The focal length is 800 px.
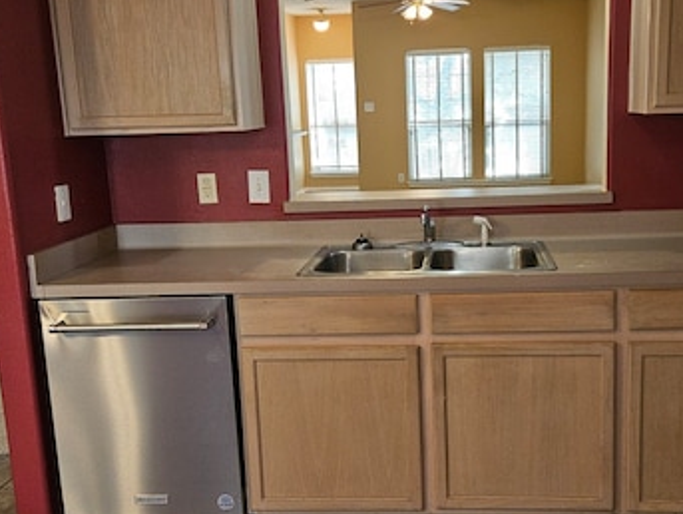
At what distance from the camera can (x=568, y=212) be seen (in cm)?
289

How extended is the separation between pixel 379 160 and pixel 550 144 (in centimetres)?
196

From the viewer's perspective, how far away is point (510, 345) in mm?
2399

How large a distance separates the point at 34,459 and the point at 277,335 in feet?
2.86

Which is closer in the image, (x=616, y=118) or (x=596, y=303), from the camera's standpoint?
(x=596, y=303)

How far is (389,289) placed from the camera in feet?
7.96

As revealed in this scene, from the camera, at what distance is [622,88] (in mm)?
2802

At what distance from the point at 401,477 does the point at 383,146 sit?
22.9ft

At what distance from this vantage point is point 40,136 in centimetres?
266

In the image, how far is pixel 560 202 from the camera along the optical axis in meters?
2.88

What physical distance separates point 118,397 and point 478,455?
3.75 ft

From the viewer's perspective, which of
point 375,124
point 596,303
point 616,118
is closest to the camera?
point 596,303

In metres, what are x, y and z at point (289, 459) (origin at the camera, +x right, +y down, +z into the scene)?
(-0.16, 0.64, 2.56)

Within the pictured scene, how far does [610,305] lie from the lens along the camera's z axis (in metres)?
2.33

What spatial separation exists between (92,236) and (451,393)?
56.1 inches

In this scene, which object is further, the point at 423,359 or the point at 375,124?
the point at 375,124

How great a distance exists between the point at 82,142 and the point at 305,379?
1221 millimetres

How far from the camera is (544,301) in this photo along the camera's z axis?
7.74ft

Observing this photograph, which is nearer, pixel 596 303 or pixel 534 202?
pixel 596 303

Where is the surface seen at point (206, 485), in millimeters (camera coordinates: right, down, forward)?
(-429, 733, 2612)

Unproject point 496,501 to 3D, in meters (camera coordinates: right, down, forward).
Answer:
(0.49, 0.77, 2.49)

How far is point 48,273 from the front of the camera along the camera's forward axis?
103 inches

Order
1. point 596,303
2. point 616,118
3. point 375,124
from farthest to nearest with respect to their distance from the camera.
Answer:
point 375,124, point 616,118, point 596,303
